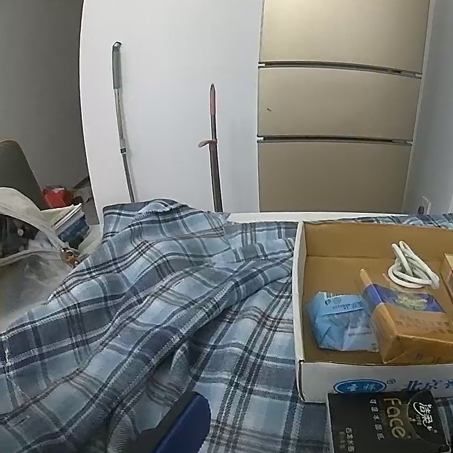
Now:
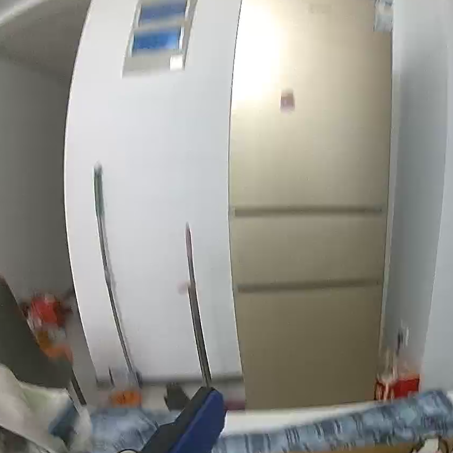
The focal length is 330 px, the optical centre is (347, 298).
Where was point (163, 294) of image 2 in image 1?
[181, 159]
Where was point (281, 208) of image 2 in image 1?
[314, 62]
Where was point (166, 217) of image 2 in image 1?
[189, 83]
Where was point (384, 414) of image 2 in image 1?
[422, 221]
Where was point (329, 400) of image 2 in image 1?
hidden
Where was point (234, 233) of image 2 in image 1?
[263, 81]
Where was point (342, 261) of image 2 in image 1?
[372, 117]
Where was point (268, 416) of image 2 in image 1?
[301, 213]
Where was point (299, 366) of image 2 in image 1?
hidden
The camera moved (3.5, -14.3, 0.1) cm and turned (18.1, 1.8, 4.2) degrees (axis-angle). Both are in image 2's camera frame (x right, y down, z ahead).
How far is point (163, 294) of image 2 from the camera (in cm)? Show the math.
Match in image 1: (181, 159)
Lens distortion: too large to triangulate
Estimated depth ~ 144.3 cm
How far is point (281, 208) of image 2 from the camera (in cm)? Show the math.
Match in image 1: (314, 62)
Lens distortion: too large to triangulate
Estimated depth ~ 99.1 cm
